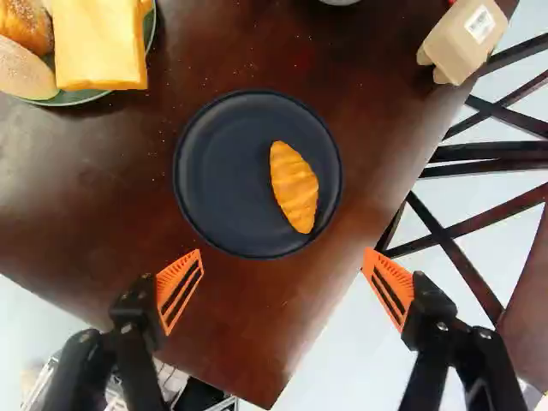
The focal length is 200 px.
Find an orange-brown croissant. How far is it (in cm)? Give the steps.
Pixel: (294, 186)
Endpoints: (294, 151), (294, 229)
Apparent size = 229 - 151 = 78 px
True size ≈ 11.7 cm
Distance from the camera = focal length · true size / apparent size = 200 · 11.7 / 78 = 30.0 cm
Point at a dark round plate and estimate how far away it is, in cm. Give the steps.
Pixel: (220, 233)
Endpoints: (173, 175), (342, 175)
Apparent size = 342 - 173 = 169 px
True size ≈ 25.7 cm
Distance from the camera = focal length · true size / apparent size = 200 · 25.7 / 169 = 30.4 cm
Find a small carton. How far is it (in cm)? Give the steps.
Pixel: (462, 38)
Endpoints: (439, 21), (486, 59)
Apparent size = √((486 - 439)² + (59 - 21)²) = 60 px
True size ≈ 9.6 cm
Distance from the camera = focal length · true size / apparent size = 200 · 9.6 / 60 = 32.0 cm
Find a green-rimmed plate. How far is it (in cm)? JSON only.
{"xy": [95, 97], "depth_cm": 27.1}
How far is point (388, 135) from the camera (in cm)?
35.7
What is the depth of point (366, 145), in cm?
35.3
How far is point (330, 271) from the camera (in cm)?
35.5
